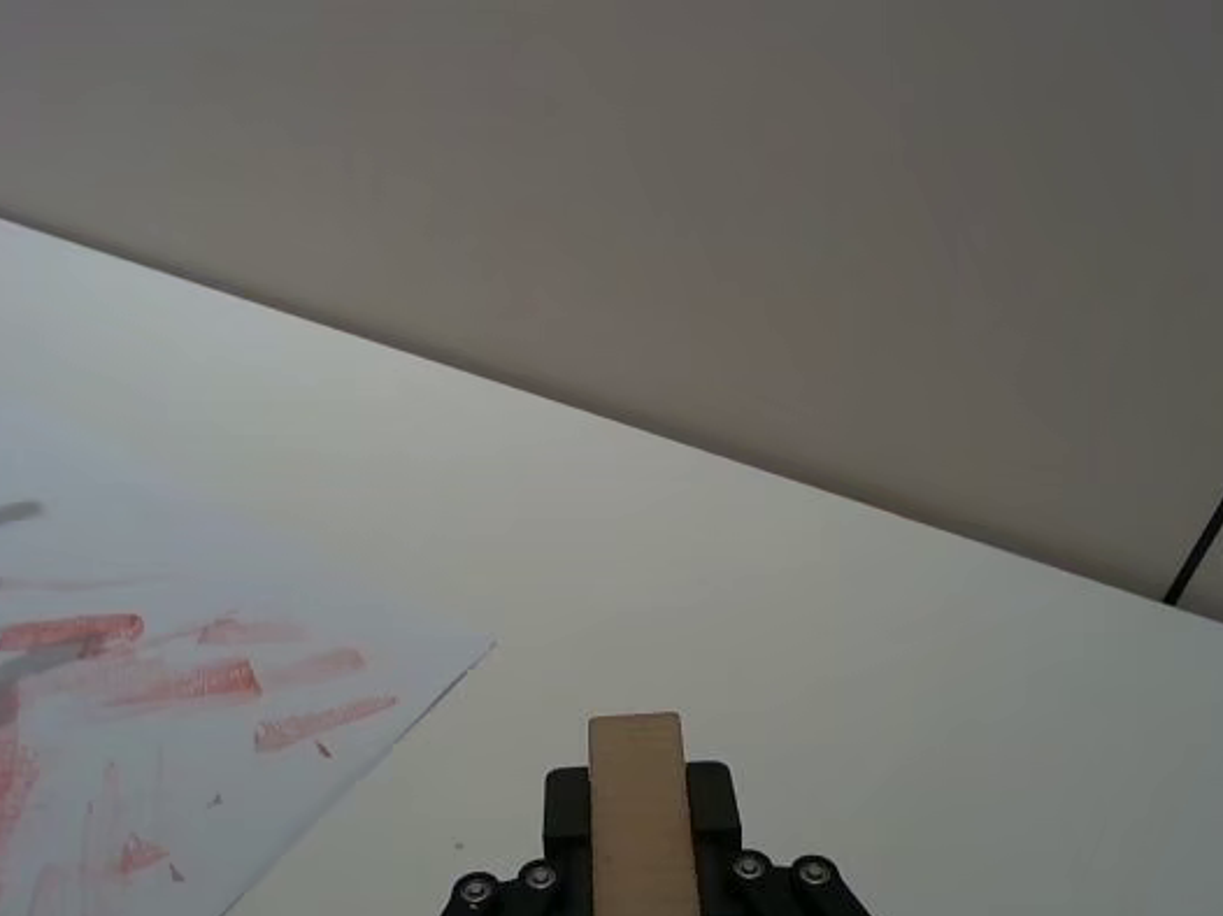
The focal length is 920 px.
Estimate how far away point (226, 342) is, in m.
0.452
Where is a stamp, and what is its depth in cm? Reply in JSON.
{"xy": [635, 840], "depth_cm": 15.0}
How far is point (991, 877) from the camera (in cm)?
25.3
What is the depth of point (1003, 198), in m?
0.333
